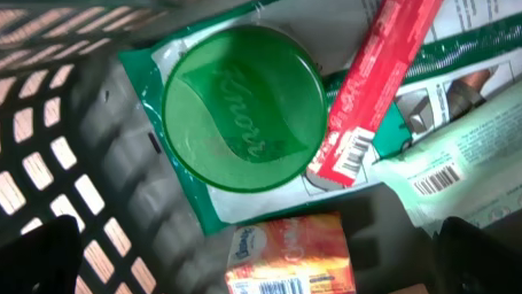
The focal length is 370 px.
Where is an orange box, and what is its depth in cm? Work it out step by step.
Location: (288, 255)
Opposite edges: (226, 273), (349, 260)
Apparent size = sqrt((349 - 226)^2 + (273 - 260)^2) = 124 px
Physical size ≈ 7.5 cm
Depth = focal length * physical size / apparent size = 370 * 7.5 / 124 = 22.4 cm
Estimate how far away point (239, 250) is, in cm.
24.2
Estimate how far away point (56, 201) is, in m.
0.23
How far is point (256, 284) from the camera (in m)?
0.23
